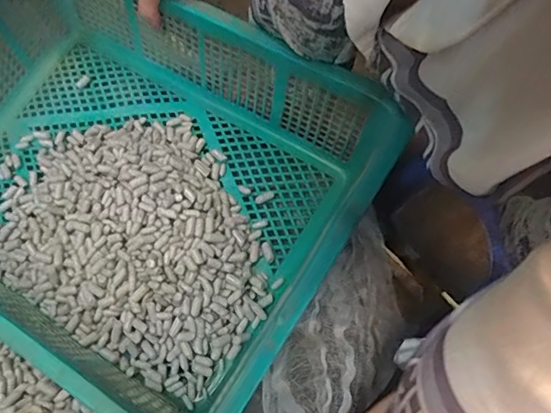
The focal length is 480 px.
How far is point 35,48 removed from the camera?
0.590 m

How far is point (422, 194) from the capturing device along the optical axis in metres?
0.811

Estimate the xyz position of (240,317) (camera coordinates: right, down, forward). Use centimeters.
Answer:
(-3.9, 11.9, 49.3)

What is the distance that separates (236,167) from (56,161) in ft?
0.714

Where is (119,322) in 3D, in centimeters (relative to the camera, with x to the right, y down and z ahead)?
(-16.3, 12.1, 46.6)

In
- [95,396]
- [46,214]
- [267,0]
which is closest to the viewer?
[95,396]

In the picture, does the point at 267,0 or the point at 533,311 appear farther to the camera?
the point at 267,0

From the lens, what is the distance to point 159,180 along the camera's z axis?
498 mm

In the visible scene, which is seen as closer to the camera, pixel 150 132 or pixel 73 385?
pixel 73 385

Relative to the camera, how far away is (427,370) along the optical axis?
0.609 ft

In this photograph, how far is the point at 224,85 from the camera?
571mm

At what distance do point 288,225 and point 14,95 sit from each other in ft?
1.281

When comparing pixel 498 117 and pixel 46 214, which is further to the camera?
pixel 46 214

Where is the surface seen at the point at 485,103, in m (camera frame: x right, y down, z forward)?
(0.083, -0.040, 0.215)

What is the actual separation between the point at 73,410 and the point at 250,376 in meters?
0.176

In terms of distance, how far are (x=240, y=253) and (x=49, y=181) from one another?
0.240 m

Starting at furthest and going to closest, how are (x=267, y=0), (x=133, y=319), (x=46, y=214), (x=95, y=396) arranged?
(x=46, y=214) → (x=133, y=319) → (x=267, y=0) → (x=95, y=396)

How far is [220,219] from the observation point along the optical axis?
1.705 feet

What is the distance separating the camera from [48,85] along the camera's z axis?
60.5cm

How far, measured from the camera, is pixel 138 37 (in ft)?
1.923

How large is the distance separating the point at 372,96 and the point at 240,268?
8.31 inches

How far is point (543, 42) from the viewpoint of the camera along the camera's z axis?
179 mm

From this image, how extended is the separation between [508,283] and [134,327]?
0.381 metres
